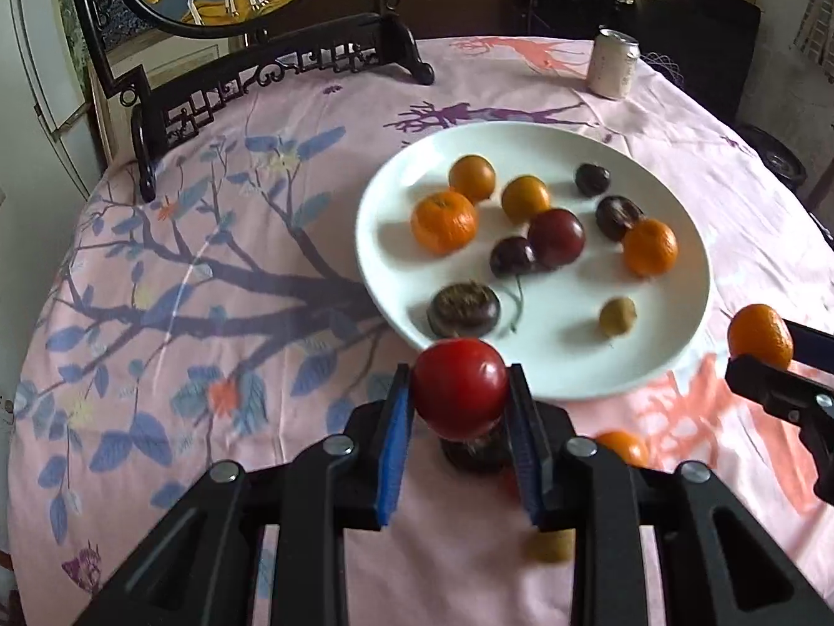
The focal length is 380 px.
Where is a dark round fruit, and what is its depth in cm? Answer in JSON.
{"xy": [556, 236], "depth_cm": 24.1}
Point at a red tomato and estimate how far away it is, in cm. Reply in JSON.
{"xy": [459, 382], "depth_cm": 10.6}
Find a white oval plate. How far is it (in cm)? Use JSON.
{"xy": [559, 346], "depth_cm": 22.6}
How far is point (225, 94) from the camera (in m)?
0.369
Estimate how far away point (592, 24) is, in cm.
213.3
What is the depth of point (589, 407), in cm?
20.8
